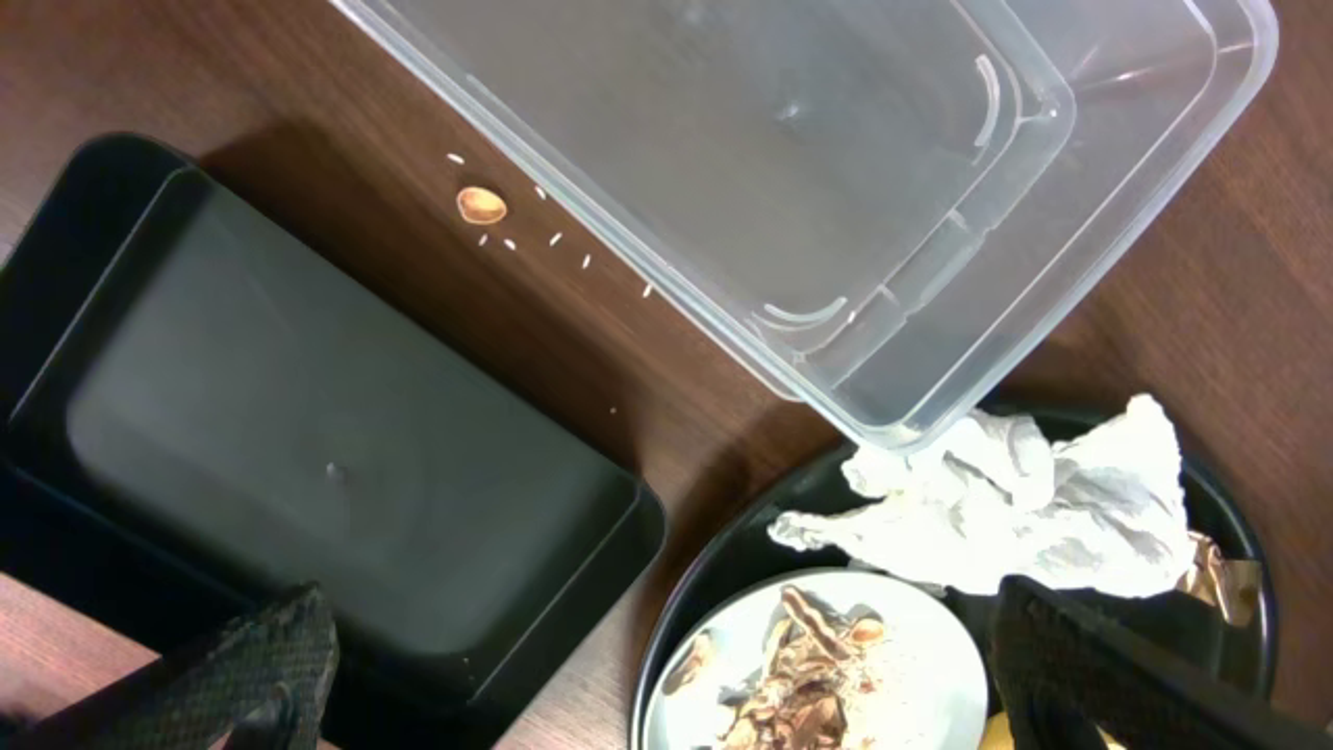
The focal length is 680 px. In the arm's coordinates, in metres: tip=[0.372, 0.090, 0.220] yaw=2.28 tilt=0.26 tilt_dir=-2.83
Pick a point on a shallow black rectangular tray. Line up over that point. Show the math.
Shallow black rectangular tray: pixel (94, 551)
Spot straight below the gripper: (617, 343)
Error right in the image ≈ -0.236 m
Error up in the image ≈ -0.092 m
Image right, in the arm's axes = (cos(yaw), sin(yaw)) = (cos(2.28), sin(2.28)) = (-0.651, 0.759)
Image up, in the arm's axes = (-sin(yaw), cos(yaw)) = (-0.759, -0.651)
Move = error right × image right + error up × image up = -0.236 × (-0.651, 0.759) + (-0.092) × (-0.759, -0.651) = (0.223, -0.119) m
Target = tip + move = (0.372, 0.090) + (0.223, -0.119) = (0.595, -0.029) m
Length of the move = √(0.223² + (-0.119)²) = 0.253 m
Lined up to begin with (within 0.02 m)? 0.253 ≥ 0.02, so no
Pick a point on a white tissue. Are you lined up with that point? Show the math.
White tissue: pixel (1007, 503)
Spot straight below the gripper: (617, 343)
Error right in the image ≈ 0.183 m
Error up in the image ≈ -0.071 m
Image right, in the arm's axes = (cos(yaw), sin(yaw)) = (cos(2.28), sin(2.28)) = (-0.651, 0.759)
Image up, in the arm's axes = (-sin(yaw), cos(yaw)) = (-0.759, -0.651)
Move = error right × image right + error up × image up = 0.183 × (-0.651, 0.759) + (-0.071) × (-0.759, -0.651) = (-0.065, 0.185) m
Target = tip + move = (0.372, 0.090) + (-0.065, 0.185) = (0.307, 0.275) m
Length of the move = √((-0.065)² + 0.185²) = 0.196 m
Lined up (within 0.02 m)? 0.196 ≥ 0.02, so no
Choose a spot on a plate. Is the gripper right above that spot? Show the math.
Plate: pixel (938, 701)
Spot straight below the gripper: (617, 343)
Error right in the image ≈ 0.174 m
Error up in the image ≈ -0.197 m
Image right, in the arm's axes = (cos(yaw), sin(yaw)) = (cos(2.28), sin(2.28)) = (-0.651, 0.759)
Image up, in the arm's axes = (-sin(yaw), cos(yaw)) = (-0.759, -0.651)
Move = error right × image right + error up × image up = 0.174 × (-0.651, 0.759) + (-0.197) × (-0.759, -0.651) = (0.036, 0.260) m
Target = tip + move = (0.372, 0.090) + (0.036, 0.260) = (0.408, 0.350) m
Length of the move = √(0.036² + 0.260²) = 0.262 m
Lined up (within 0.02 m)? 0.262 ≥ 0.02, so no
